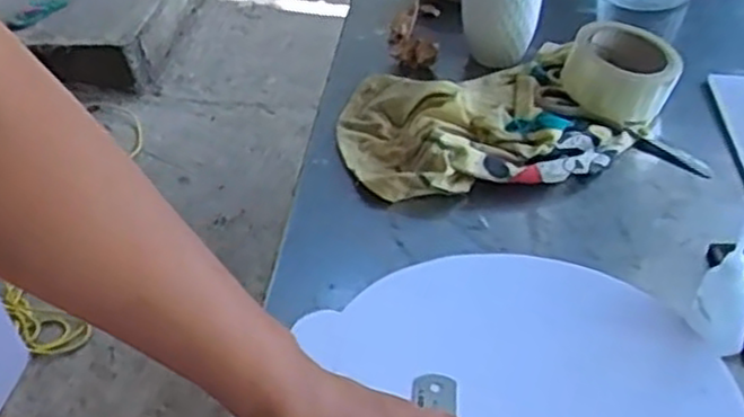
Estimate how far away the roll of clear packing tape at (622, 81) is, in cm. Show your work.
Edge pixels: (569, 49), (671, 94)
Real size ≈ 11.2 cm
Size in pixels = √((671 − 569)² + (94 − 49)²) = 111 px
Focal length ≈ 810 px
Distance = focal length × real size / size in pixels = 810 × 11.2 / 111 = 81.7 cm
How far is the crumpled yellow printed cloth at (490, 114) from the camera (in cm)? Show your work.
Edge pixels: (359, 183), (643, 132)
Real size ≈ 28.3 cm
Size in pixels = √((643 − 359)² + (183 − 132)²) = 289 px
Distance = focal length × real size / size in pixels = 810 × 28.3 / 289 = 79.3 cm
